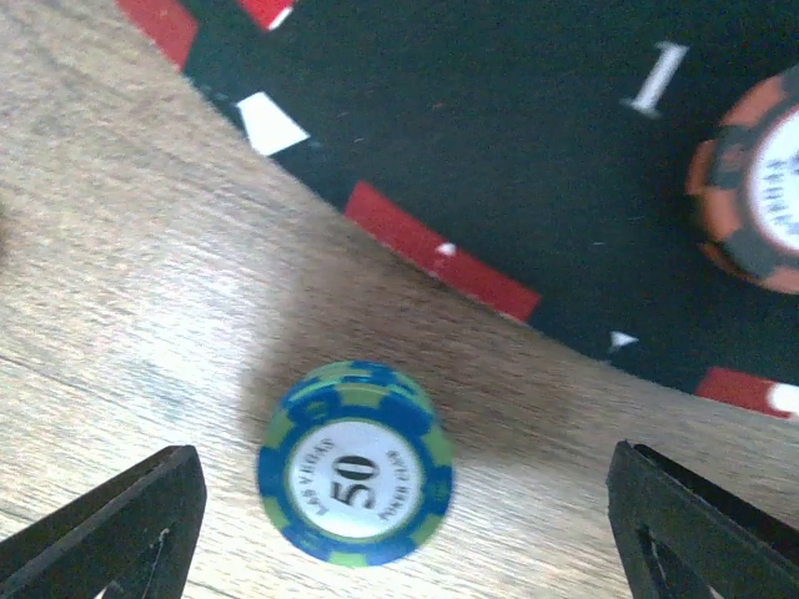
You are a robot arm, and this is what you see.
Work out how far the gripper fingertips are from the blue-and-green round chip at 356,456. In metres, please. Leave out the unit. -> 0.010
